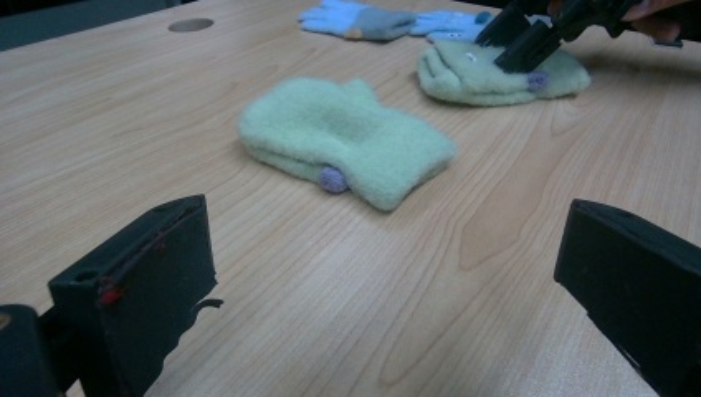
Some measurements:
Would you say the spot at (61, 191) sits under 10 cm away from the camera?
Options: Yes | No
No
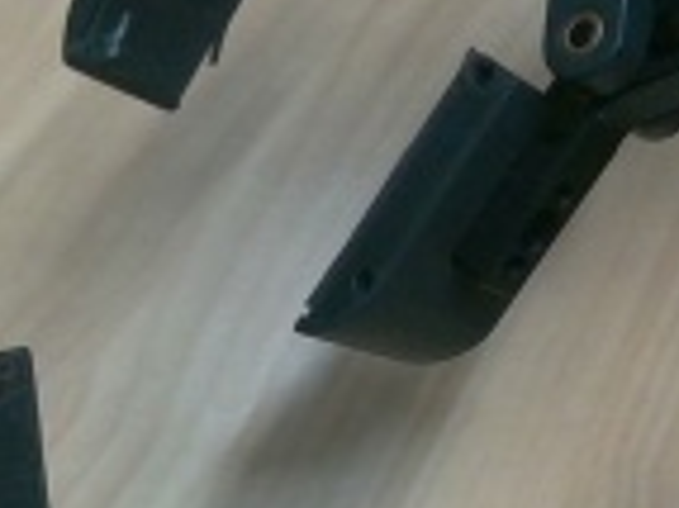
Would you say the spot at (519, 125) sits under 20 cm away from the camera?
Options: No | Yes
Yes
